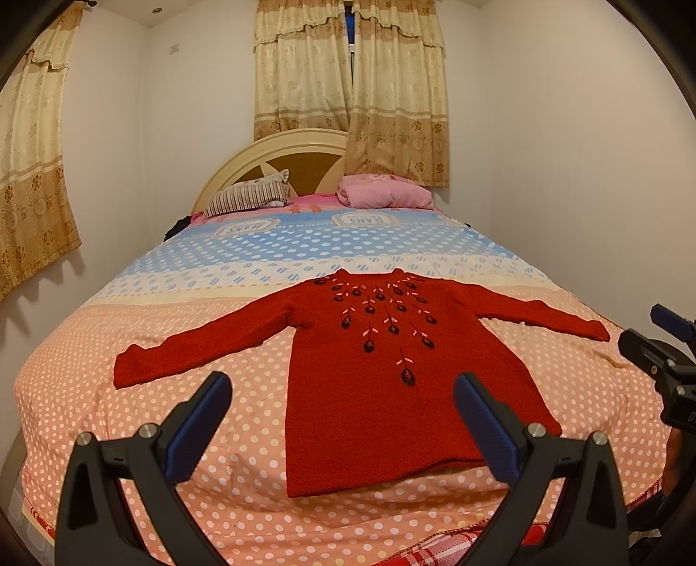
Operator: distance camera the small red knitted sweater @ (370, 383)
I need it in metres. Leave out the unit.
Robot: 0.34
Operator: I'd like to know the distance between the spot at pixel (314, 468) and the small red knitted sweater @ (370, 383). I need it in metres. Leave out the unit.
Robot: 0.14
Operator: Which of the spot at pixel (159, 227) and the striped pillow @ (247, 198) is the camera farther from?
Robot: spot at pixel (159, 227)
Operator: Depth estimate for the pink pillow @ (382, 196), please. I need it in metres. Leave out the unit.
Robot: 1.45
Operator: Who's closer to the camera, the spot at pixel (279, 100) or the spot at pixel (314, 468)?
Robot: spot at pixel (314, 468)
